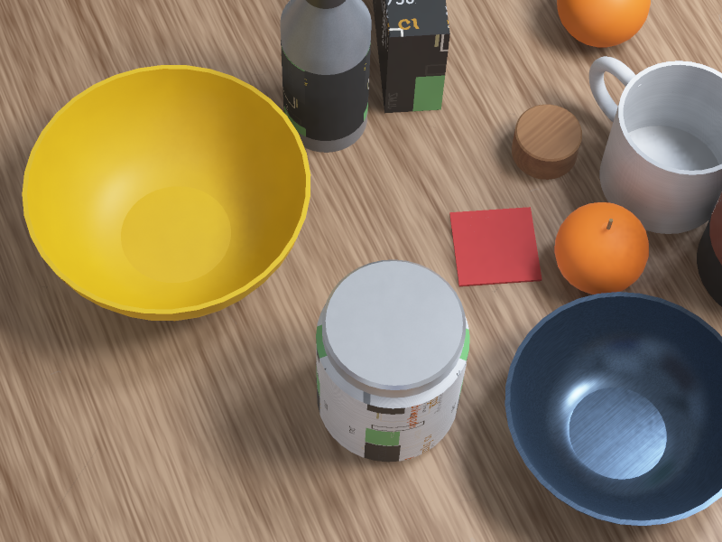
Work out how far the jar at x=391, y=359 is from the camera's viewpoint. Reply in plain English.
Looks like 88.1cm.
what's the real distance point x=650, y=74 to the bowl at x=621, y=407
Reply in plain English.
My estimate is 21.7cm.
How far away from the viewer does the bowl at x=621, y=407 sit? Reply in plain English.
About 98.8cm from the camera.
How far away from the viewer does the cylinder at x=546, y=142 sit? Reply in plain English.
The camera is 105.0cm from the cylinder at x=546, y=142.
Estimate depth: point x=587, y=398. Reply in plain English.
Close to 99.0cm.
Distance of point x=272, y=256 from the lens? Reply in plain English.
100.3cm, roughly.
Give me the range from the camera to point x=626, y=123. Reply in plain English.
Point x=626, y=123 sits about 106.4cm away.
Camera-to-point x=580, y=253 range? Reply in plain English.
The camera is 98.8cm from point x=580, y=253.
